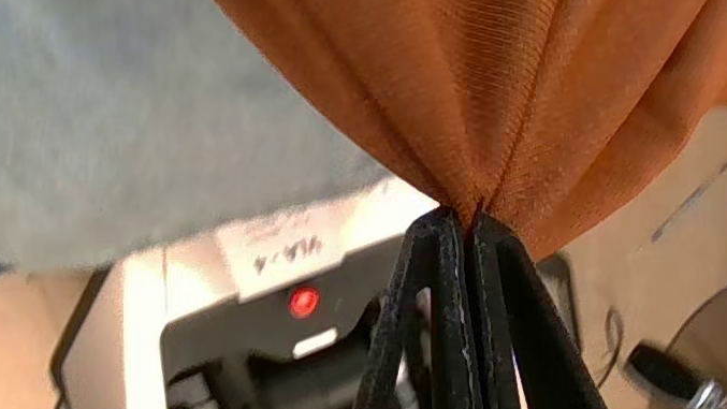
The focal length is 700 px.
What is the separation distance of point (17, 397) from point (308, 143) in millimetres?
761

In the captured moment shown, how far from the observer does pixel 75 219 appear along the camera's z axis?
0.272 metres

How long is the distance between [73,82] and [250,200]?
0.285 feet

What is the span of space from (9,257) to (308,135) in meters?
0.124

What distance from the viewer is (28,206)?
258mm

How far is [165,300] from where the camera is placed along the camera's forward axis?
0.630 m

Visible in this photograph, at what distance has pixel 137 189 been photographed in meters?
0.271

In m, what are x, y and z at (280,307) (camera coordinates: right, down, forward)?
(-0.079, 0.101, 0.679)

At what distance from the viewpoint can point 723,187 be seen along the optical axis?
3.668 ft

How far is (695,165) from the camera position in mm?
1084

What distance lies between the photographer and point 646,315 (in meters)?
1.144

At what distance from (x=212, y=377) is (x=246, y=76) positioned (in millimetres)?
522

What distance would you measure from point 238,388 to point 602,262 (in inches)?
24.77

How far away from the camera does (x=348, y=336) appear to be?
729 millimetres

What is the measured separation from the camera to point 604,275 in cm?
108.9

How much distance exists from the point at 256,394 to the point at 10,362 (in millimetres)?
338

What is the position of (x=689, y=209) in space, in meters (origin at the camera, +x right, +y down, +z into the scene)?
(0.533, 0.009, 1.108)

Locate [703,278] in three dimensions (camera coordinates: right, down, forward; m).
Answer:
(0.587, 0.127, 1.162)
